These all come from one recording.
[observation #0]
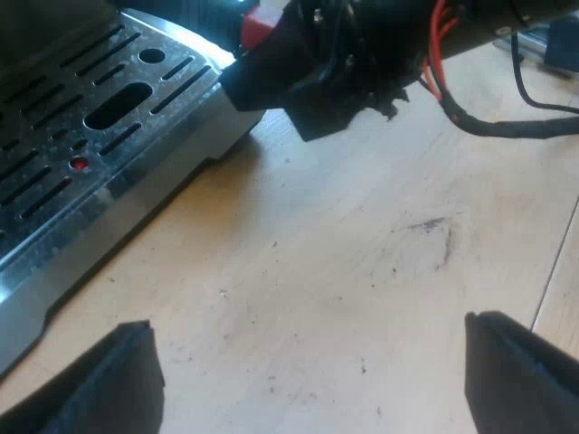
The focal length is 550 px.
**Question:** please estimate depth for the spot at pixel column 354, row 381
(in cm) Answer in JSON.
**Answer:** {"value_cm": 32.6}

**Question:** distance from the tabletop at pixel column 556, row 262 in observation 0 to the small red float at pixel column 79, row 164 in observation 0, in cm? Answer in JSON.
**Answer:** {"value_cm": 33.4}

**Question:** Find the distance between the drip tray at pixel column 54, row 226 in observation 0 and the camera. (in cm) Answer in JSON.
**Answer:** {"value_cm": 30.2}

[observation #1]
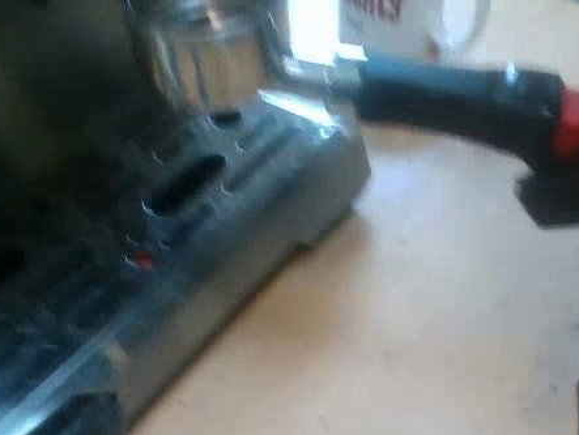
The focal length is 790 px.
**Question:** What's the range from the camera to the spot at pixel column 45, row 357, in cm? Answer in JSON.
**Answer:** {"value_cm": 35.1}

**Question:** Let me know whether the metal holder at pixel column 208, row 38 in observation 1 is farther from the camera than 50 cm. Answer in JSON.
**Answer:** {"value": false}

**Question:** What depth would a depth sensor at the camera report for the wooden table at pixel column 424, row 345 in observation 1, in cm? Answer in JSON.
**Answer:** {"value_cm": 41.5}

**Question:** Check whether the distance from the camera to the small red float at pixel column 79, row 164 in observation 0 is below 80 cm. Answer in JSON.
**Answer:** {"value": true}

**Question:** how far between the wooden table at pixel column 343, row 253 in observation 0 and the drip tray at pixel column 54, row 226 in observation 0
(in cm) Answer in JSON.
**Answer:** {"value_cm": 18.6}

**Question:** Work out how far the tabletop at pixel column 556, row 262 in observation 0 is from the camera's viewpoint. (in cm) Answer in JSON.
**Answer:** {"value_cm": 40.5}

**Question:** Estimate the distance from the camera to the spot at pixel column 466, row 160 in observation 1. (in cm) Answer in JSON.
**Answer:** {"value_cm": 52.2}

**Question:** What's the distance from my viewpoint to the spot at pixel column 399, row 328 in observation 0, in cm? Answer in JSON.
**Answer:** {"value_cm": 35.3}

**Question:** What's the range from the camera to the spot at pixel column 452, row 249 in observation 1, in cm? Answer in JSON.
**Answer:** {"value_cm": 46.4}

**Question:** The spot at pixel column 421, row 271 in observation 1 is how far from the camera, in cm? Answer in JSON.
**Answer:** {"value_cm": 45.3}

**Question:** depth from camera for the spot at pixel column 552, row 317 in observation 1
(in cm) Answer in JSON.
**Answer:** {"value_cm": 42.5}

